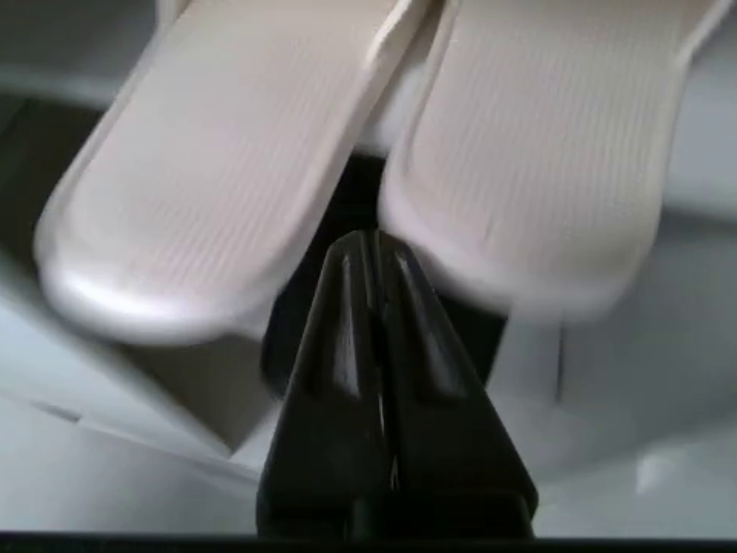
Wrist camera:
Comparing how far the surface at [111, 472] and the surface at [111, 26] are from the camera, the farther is the surface at [111, 472].
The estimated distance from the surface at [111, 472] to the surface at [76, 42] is 665 mm.
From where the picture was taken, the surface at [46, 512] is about 695 mm away.
